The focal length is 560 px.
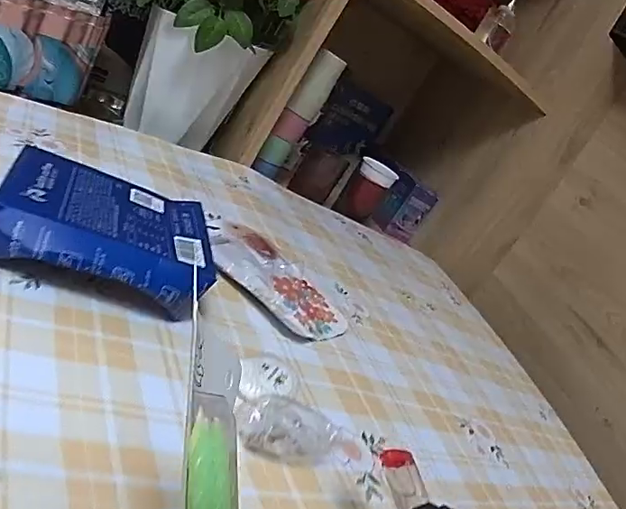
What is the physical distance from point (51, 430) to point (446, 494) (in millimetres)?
289

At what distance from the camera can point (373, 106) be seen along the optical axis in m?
1.106

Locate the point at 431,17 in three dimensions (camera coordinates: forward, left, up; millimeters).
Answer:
(757, -183, 353)

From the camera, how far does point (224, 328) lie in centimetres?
39.2

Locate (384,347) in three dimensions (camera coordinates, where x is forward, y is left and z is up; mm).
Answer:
(530, -70, -87)

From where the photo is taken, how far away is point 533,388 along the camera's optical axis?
2.427 feet

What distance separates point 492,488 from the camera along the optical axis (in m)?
0.430

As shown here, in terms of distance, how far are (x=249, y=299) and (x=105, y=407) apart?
0.201 meters

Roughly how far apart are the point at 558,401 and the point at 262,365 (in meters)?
0.672

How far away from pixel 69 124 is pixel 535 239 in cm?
79.9

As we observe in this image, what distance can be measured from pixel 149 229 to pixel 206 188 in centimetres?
26.5

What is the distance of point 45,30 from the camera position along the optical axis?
574 mm

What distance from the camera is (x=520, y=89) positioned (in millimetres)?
846

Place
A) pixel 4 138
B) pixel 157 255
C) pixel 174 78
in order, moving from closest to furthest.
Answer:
pixel 157 255 < pixel 4 138 < pixel 174 78

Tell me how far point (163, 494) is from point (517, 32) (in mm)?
1043

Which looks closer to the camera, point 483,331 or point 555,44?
point 483,331

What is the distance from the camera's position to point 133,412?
27.1 centimetres

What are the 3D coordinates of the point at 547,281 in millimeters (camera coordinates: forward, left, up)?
(934, -421, -27)

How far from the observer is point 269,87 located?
74.9 cm

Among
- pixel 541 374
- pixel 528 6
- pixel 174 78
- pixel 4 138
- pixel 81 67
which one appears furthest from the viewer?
pixel 528 6

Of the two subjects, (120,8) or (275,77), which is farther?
(120,8)

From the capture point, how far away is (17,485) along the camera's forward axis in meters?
0.193

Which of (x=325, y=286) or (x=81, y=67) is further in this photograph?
(x=81, y=67)
